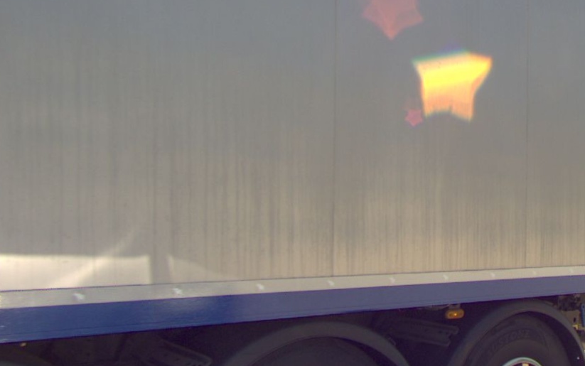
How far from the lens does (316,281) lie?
2794mm

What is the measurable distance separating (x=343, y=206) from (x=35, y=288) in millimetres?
1369

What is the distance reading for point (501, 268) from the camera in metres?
3.26

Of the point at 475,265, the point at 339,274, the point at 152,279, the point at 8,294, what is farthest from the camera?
the point at 475,265

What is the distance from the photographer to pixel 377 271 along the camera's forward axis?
3071 millimetres

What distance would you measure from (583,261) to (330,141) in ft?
5.42

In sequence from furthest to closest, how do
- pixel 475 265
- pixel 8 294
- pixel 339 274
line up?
pixel 475 265
pixel 339 274
pixel 8 294

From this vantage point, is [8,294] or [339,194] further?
[339,194]

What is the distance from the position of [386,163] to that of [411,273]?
47 cm

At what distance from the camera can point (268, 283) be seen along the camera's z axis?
267 cm

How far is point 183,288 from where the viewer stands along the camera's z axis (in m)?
2.49

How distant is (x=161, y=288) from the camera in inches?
96.7

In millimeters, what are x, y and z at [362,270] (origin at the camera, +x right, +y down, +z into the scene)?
(289, 342, 2876)

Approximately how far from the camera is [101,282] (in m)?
2.36

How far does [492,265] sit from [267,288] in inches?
46.2

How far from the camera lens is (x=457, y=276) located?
3.17 meters

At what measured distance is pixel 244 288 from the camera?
263 centimetres

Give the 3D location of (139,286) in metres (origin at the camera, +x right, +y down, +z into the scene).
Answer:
(-0.48, 0.32, 2.41)

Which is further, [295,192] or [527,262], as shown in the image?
[527,262]

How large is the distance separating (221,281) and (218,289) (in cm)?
3

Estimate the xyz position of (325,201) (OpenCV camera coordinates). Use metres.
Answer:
(0.15, 0.08, 3.18)

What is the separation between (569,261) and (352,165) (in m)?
1.39

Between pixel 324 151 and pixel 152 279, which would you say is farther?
pixel 324 151
